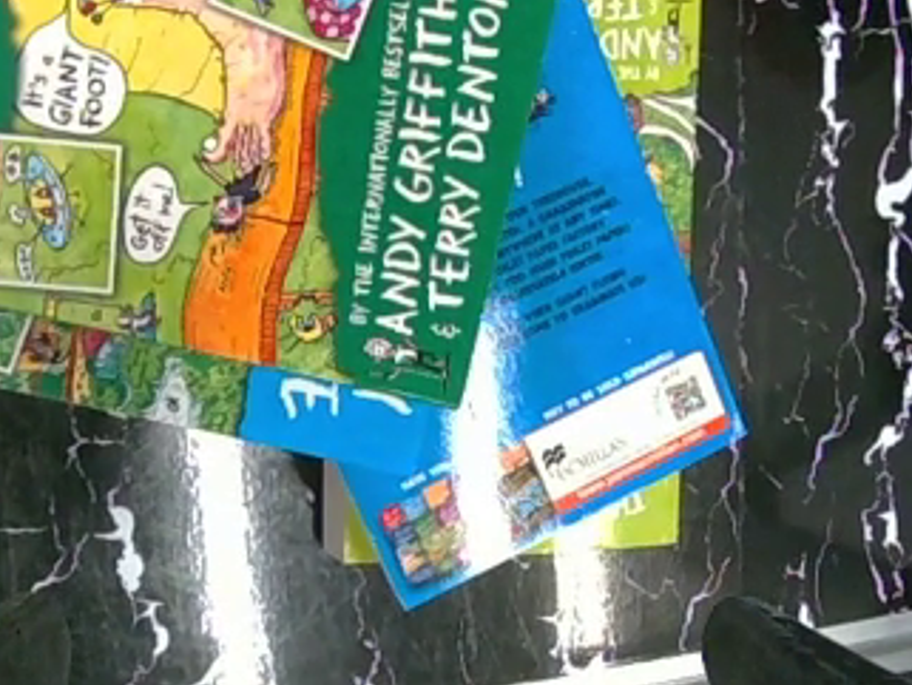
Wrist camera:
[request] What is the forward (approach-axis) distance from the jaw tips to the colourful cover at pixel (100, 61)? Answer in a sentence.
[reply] The forward offset of the colourful cover at pixel (100, 61) from the gripper's fingertips along the gripper's axis is 7.4 in.
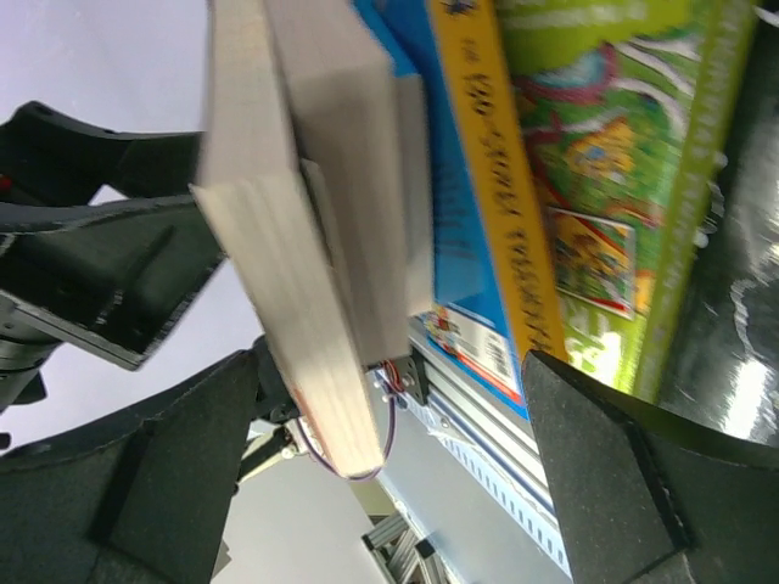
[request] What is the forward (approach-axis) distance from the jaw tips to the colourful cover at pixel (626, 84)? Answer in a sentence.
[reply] The forward offset of the colourful cover at pixel (626, 84) from the gripper's fingertips along the gripper's axis is 2.2 in.
